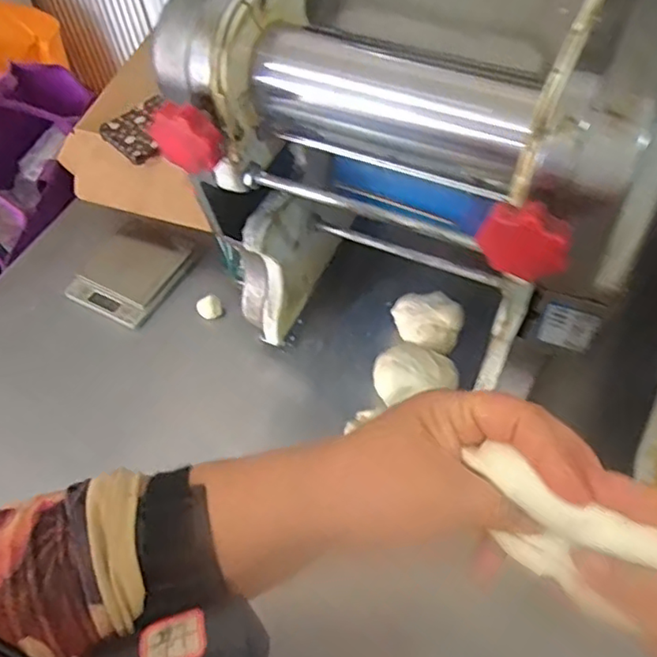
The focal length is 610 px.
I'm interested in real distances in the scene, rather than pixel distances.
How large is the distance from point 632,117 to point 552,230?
0.064 m

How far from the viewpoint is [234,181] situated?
1.430 ft

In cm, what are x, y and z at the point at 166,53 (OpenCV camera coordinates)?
(-10.0, -16.9, 37.4)

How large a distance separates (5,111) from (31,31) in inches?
15.03

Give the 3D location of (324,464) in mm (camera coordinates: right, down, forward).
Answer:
(-2, 63, 281)

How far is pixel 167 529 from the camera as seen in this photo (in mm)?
274

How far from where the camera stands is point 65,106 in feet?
3.080

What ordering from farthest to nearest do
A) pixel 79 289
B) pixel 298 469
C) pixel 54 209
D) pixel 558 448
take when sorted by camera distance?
pixel 54 209
pixel 79 289
pixel 298 469
pixel 558 448

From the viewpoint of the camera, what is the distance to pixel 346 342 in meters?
0.643

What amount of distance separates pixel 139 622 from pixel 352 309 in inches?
17.21

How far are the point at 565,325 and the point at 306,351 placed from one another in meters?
0.313

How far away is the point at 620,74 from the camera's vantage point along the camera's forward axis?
11.70 inches

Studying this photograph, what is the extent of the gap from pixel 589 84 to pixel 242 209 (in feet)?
0.941

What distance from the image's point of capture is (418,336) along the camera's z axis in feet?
1.986

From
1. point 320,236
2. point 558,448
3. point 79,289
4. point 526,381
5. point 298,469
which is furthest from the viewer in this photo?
point 79,289

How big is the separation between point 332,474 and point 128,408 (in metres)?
0.466

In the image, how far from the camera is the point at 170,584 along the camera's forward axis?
10.69 inches

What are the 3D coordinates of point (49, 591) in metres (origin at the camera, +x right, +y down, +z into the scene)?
(-0.122, 0.115, 0.266)

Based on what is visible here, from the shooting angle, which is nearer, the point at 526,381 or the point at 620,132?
the point at 620,132

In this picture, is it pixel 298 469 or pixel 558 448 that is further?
pixel 298 469

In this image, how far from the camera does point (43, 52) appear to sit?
1.150m

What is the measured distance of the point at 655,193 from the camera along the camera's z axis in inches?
13.07
